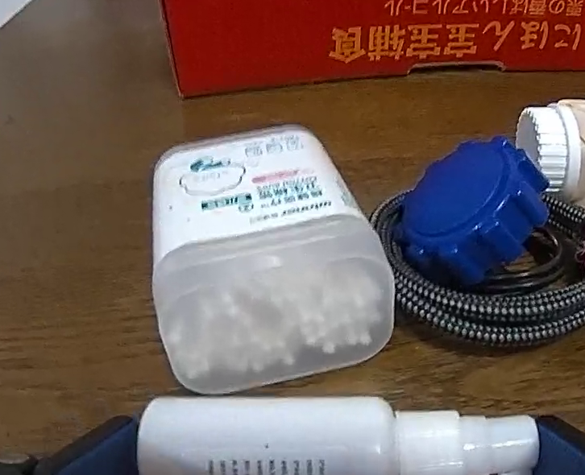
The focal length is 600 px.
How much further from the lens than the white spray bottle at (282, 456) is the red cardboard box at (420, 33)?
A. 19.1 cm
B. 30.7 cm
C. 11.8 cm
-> A
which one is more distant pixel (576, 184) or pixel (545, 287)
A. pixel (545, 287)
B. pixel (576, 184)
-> B
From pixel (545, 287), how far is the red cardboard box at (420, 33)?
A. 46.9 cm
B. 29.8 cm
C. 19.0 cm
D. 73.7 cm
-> C
